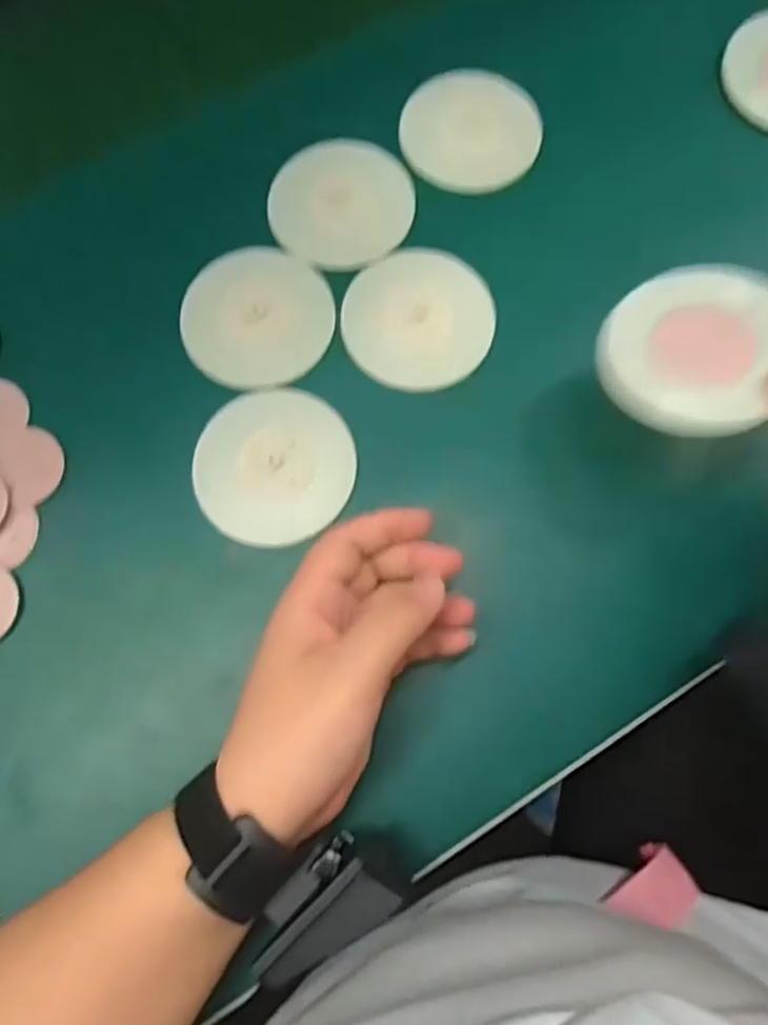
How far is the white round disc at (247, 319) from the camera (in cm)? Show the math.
Edge pixels: (178, 319), (335, 319)
Actual size ~ 8.9 cm
Apparent size = 335 - 178 = 157 px
Focal length ~ 670 px
Distance from the camera = focal length * actual size / apparent size = 670 * 8.9 / 157 = 38.0 cm
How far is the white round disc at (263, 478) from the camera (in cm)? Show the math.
Edge pixels: (191, 468), (357, 468)
Actual size ~ 8.9 cm
Apparent size = 357 - 191 = 166 px
Distance from the camera = focal length * actual size / apparent size = 670 * 8.9 / 166 = 35.9 cm
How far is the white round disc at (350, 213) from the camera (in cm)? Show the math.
Edge pixels: (266, 205), (415, 205)
Actual size ~ 8.9 cm
Apparent size = 415 - 266 = 149 px
Distance from the camera = focal length * actual size / apparent size = 670 * 8.9 / 149 = 40.0 cm
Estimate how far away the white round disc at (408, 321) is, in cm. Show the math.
Edge pixels: (340, 321), (496, 321)
Actual size ~ 8.9 cm
Apparent size = 496 - 340 = 156 px
Distance from the camera = focal length * actual size / apparent size = 670 * 8.9 / 156 = 38.2 cm
